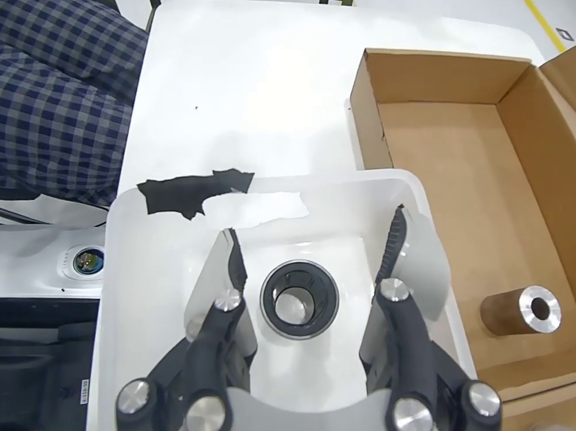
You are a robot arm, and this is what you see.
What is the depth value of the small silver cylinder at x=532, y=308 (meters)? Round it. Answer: Maybe 0.22 m.
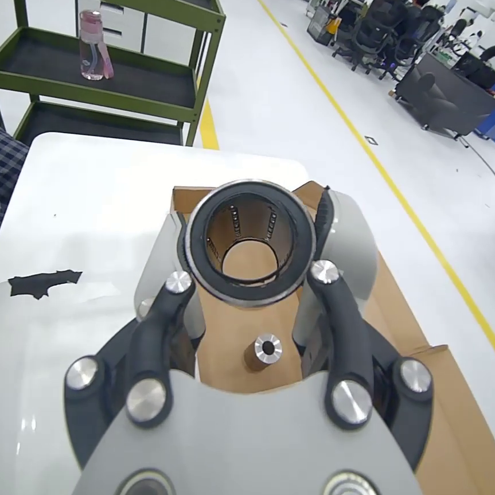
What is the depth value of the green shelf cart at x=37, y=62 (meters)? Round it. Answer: Maybe 0.87 m.
